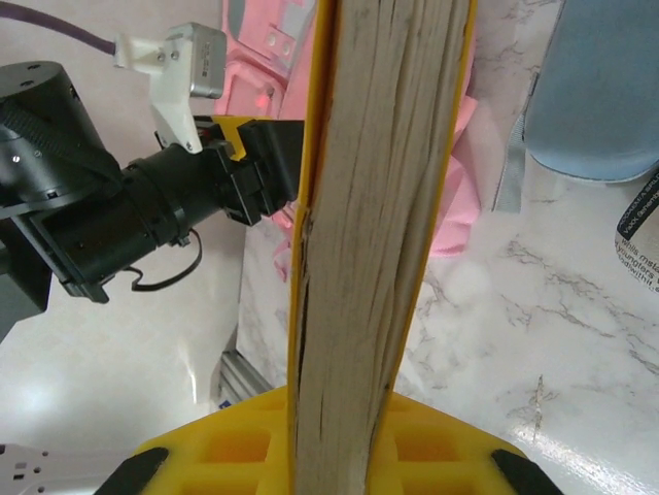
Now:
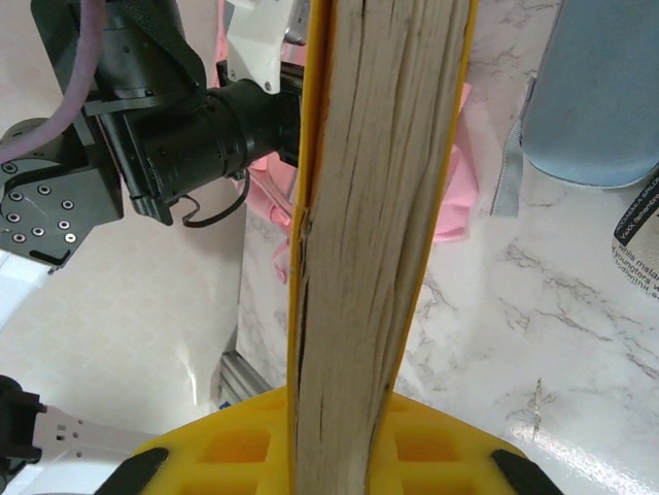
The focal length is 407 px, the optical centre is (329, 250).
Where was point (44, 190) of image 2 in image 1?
moved
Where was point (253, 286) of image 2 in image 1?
[254, 284]
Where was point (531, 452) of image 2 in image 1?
[532, 450]
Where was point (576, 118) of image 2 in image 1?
[579, 111]
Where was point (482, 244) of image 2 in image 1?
[483, 241]
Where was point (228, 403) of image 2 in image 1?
[227, 402]
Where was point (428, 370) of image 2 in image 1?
[429, 368]
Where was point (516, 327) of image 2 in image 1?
[517, 324]
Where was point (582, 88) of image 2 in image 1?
[585, 81]
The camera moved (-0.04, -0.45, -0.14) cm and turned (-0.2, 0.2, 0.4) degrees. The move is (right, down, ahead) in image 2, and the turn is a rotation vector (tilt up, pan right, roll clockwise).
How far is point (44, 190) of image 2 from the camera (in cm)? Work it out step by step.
In image 1: it moved, so can't triangulate
Depth by eye ≈ 22.2 cm
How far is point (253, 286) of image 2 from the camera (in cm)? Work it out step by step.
In image 1: (254, 284)
Lens distortion: small
Without the rotation = (254, 284) rotated by (0.2, -0.2, -0.4) degrees = (253, 283)
Shift in y = 283 - 286 = -3 px, too small to triangulate
Depth by eye ≈ 70.9 cm
